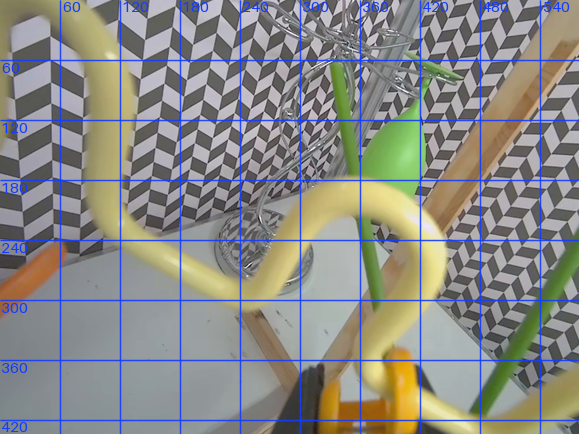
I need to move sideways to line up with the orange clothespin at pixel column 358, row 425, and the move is 0.3 centimeters right.
